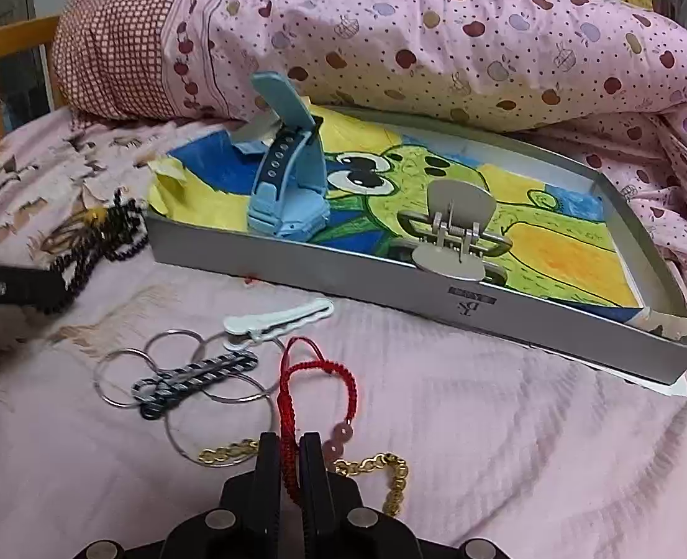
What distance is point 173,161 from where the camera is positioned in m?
0.225

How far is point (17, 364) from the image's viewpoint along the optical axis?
0.134 meters

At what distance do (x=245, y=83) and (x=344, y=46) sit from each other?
0.108 metres

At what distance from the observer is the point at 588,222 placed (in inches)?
11.83

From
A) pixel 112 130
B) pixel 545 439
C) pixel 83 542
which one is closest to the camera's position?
pixel 83 542

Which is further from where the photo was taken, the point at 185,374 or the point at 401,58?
the point at 401,58

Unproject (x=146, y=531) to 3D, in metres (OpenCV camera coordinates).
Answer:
(-0.063, 0.082, 0.093)

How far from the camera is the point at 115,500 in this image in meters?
0.099

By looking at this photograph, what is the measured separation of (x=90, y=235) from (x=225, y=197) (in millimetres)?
99

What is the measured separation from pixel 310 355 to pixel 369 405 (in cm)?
3.5

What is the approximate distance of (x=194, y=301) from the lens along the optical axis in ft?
0.607

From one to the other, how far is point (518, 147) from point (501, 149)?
0.019 metres

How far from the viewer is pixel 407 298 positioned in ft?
0.608

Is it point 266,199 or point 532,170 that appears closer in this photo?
point 266,199

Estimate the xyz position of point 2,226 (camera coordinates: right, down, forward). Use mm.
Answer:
(-281, -62, 227)

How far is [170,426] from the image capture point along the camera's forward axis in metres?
0.128

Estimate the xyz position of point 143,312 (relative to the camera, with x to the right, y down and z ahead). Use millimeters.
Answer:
(-101, 14, 174)

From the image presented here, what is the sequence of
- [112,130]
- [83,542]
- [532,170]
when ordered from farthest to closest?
[112,130]
[532,170]
[83,542]

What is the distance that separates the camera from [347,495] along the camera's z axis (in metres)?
0.084

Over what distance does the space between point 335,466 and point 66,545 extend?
103mm

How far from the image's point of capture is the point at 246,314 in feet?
0.599

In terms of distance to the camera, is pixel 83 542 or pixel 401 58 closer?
pixel 83 542

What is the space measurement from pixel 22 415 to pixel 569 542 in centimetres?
23.4
